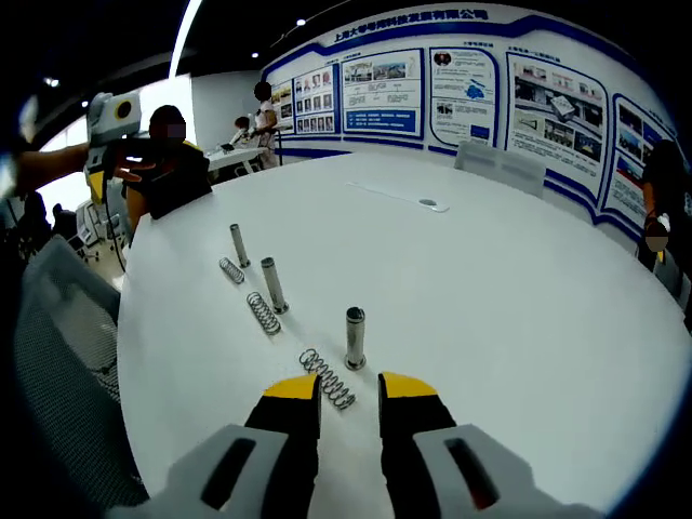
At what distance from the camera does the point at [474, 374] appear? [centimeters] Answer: Around 14.9 cm.
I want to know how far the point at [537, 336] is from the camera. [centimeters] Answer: Around 16.8 cm.
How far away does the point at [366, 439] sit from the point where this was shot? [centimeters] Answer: Around 11.6 cm.
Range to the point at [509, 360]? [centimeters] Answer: Around 15.4 cm.
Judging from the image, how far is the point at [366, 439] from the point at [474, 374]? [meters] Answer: Around 0.099 m.
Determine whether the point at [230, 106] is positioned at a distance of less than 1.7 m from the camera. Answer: No.
